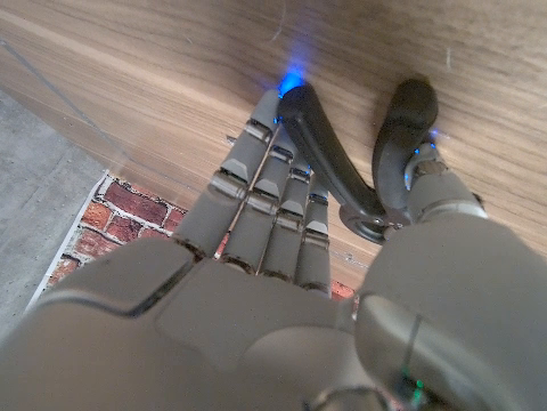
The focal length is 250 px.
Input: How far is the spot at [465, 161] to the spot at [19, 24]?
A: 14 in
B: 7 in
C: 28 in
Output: A
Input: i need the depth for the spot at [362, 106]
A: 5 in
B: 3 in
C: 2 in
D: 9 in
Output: A
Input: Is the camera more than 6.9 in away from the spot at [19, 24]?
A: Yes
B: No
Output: A
